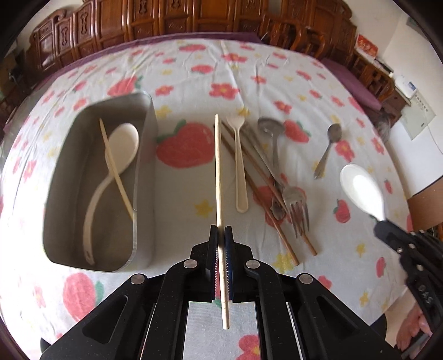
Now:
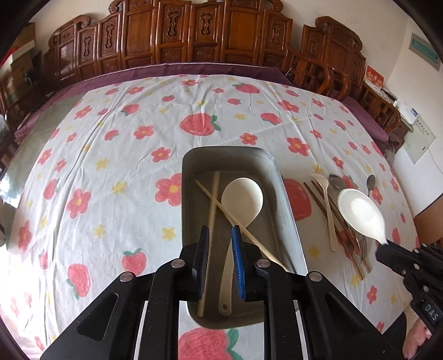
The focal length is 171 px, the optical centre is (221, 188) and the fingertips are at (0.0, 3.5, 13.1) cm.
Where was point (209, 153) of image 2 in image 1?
[101, 107]
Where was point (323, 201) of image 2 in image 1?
[233, 145]
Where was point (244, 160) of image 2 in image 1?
[135, 108]
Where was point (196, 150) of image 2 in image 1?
[90, 106]
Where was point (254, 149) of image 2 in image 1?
[137, 94]
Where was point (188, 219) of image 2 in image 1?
[80, 169]
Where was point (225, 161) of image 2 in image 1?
[121, 113]
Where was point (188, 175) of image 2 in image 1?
[89, 132]
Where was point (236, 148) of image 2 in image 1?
[125, 97]
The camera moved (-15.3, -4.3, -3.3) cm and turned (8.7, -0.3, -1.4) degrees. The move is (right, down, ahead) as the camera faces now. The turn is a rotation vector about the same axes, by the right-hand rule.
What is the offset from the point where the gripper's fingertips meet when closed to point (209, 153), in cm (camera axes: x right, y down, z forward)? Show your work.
Match in image 1: (101, 107)
Lens distortion: too large to triangulate
Depth by eye: about 22.7 cm
Right of the camera: about -1.6 cm
Down from the camera: about -4.8 cm
From the fingertips = (right, down, depth) - fingertips = (-1.6, -4.8, 22.7) - (0.0, 3.5, 13.1) = (-1.6, -8.3, 9.6) cm
If I closed now, would that point be between the fingertips? no
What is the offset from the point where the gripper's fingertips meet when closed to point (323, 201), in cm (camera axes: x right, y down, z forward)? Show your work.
Match in image 1: (233, 145)
Lens distortion: too large to triangulate
Depth by eye: about 25.8 cm
Right of the camera: about 17.7 cm
Down from the camera: about 2.2 cm
From the fingertips = (right, down, depth) - fingertips = (17.7, 2.2, 25.8) - (0.0, 3.5, 13.1) = (17.7, -1.3, 12.7) cm
If I closed now, would that point be between the fingertips? no
